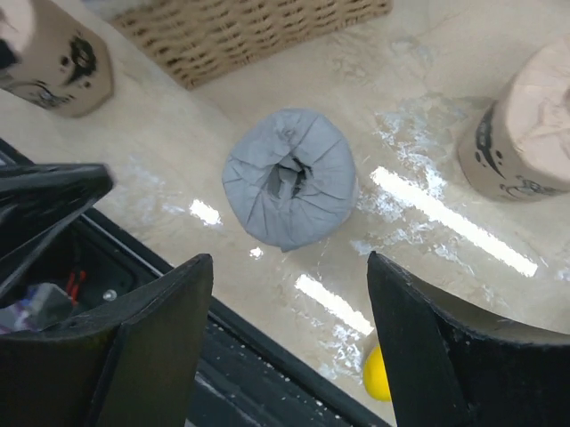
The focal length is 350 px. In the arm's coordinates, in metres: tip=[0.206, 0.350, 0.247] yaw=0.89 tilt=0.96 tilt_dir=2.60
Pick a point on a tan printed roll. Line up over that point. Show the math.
Tan printed roll: pixel (515, 156)
Going straight down, the gripper lands at: (331, 251)
Error right in the picture ~ 0.140 m
Error up in the picture ~ 0.070 m
Picture right, in the arm's axes = (cos(yaw), sin(yaw)) = (cos(0.89), sin(0.89)) = (0.629, 0.777)
Picture up, in the arm's axes = (-sin(yaw), cos(yaw)) = (-0.777, 0.629)
Move = error right * picture right + error up * picture up = 0.140 * (0.629, 0.777) + 0.070 * (-0.777, 0.629) = (0.034, 0.153) m
New position = tip + move = (0.206, 0.350) + (0.034, 0.153) = (0.240, 0.503) m
Length of the move = sqrt(0.034**2 + 0.153**2) = 0.157 m
Lined up to begin with (within 0.02 m)? 0.157 >= 0.02, so no
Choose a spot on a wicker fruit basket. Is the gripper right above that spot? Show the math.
Wicker fruit basket: pixel (199, 39)
Going straight down, the gripper lands at: (331, 251)
Error right in the picture ~ -0.116 m
Error up in the picture ~ 0.199 m
Picture right, in the arm's axes = (cos(yaw), sin(yaw)) = (cos(0.89), sin(0.89)) = (0.629, 0.777)
Picture up, in the arm's axes = (-sin(yaw), cos(yaw)) = (-0.777, 0.629)
Move = error right * picture right + error up * picture up = -0.116 * (0.629, 0.777) + 0.199 * (-0.777, 0.629) = (-0.228, 0.035) m
New position = tip + move = (0.206, 0.350) + (-0.228, 0.035) = (-0.022, 0.385) m
Length of the move = sqrt((-0.228)**2 + 0.035**2) = 0.231 m
Lined up (within 0.02 m)? 0.231 >= 0.02, so no
